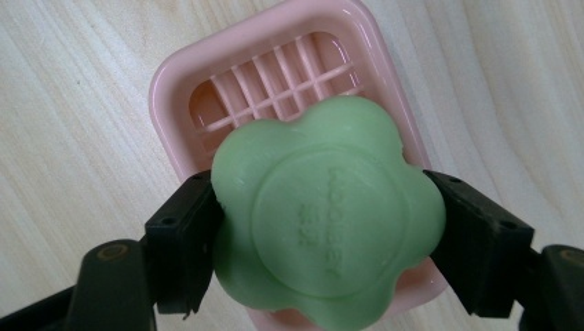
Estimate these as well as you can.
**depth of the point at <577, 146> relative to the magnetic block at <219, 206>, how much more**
can't see any magnetic block

**What's the spatial distance between the green flower-shaped soap at <324, 222> and the point at <47, 226>?**
about 150 mm

**Locate a pink soap dish and estimate the distance from the camera (millimeters).**
<200, 76>, 108 mm

